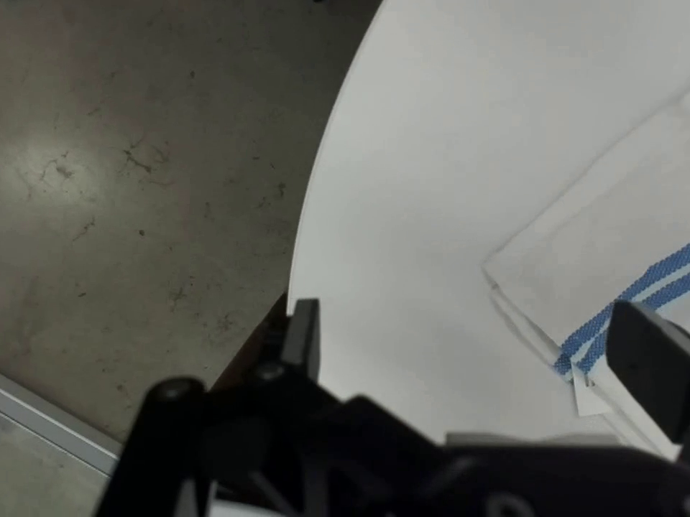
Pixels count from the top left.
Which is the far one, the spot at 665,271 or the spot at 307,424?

spot at 665,271

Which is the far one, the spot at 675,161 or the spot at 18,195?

spot at 18,195

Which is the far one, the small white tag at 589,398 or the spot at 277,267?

spot at 277,267

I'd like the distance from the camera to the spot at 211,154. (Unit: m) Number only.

1.137

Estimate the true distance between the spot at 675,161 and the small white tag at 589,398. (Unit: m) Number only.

0.144

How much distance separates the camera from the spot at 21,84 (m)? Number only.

1.176

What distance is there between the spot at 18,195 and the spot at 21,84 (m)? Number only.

0.257

